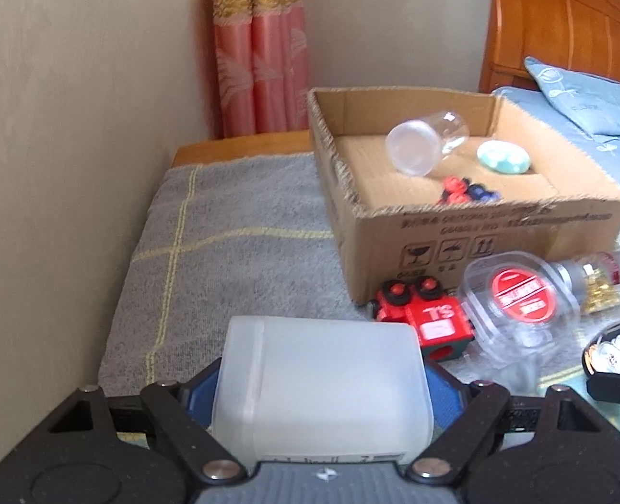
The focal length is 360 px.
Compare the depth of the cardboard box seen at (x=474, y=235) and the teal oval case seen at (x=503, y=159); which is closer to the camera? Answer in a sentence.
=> Weighing the cardboard box seen at (x=474, y=235) against the teal oval case seen at (x=503, y=159) for camera distance, the nearer is the cardboard box.
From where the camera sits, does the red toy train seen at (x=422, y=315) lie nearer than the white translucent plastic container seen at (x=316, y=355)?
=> No.
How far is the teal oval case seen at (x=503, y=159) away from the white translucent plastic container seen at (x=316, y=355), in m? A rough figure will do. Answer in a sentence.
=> A straight line from the teal oval case seen at (x=503, y=159) to the white translucent plastic container seen at (x=316, y=355) would be 0.32 m long.
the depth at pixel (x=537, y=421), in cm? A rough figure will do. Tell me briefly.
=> The camera sees pixel (x=537, y=421) at a depth of 7 cm.
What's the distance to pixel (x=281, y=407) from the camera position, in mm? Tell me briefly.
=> The range from the camera to pixel (x=281, y=407) is 111 mm.
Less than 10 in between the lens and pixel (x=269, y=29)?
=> No.
